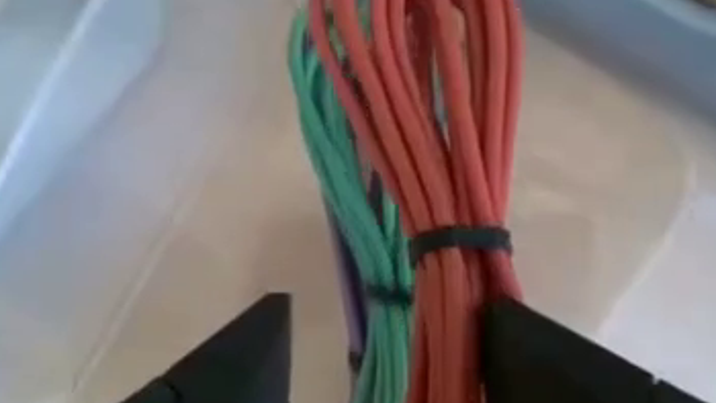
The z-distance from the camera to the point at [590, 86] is eighteen centimetres.
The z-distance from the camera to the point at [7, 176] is nineteen centimetres.
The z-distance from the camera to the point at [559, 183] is eighteen centimetres.
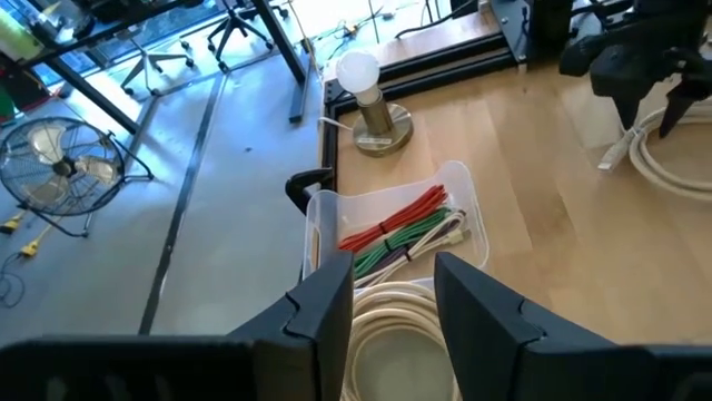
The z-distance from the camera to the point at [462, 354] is eight centimetres.
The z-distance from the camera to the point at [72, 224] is two hundred twenty-six centimetres.
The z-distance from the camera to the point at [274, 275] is one hundred fifty-five centimetres.
